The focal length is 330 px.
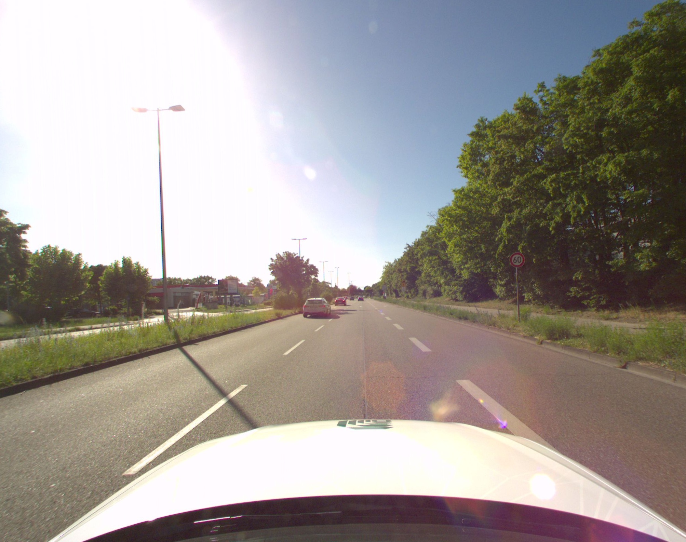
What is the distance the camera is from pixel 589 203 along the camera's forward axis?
12.6m

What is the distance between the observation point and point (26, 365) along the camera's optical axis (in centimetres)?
660

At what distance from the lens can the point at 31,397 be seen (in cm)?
553

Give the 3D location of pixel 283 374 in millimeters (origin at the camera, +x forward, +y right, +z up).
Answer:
(6568, -1171, -2049)

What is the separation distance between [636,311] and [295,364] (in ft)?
41.1

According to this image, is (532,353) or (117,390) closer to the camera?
(117,390)

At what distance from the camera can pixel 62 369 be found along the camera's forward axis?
6858 mm

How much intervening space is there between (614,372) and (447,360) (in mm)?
3110

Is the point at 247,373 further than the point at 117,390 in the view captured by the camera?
Yes

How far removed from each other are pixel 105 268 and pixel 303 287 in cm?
3321

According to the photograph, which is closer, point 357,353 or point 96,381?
point 96,381

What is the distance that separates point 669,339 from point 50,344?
14.1 m

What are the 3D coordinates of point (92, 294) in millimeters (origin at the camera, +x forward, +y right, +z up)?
(51895, -37531, -3653)

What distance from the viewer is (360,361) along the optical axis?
769cm

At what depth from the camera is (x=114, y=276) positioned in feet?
152

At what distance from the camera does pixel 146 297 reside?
176ft

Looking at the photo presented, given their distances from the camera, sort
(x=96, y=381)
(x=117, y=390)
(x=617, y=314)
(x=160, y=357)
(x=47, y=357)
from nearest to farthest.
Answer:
(x=117, y=390), (x=96, y=381), (x=47, y=357), (x=160, y=357), (x=617, y=314)

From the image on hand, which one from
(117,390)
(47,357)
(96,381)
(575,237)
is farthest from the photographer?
(575,237)

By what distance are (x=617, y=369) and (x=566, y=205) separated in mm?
9997

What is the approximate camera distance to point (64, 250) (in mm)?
38996

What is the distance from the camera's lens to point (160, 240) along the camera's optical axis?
15.3m

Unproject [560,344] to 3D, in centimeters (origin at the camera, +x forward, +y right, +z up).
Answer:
(822, 568, -189)

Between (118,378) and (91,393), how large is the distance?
1.13 metres
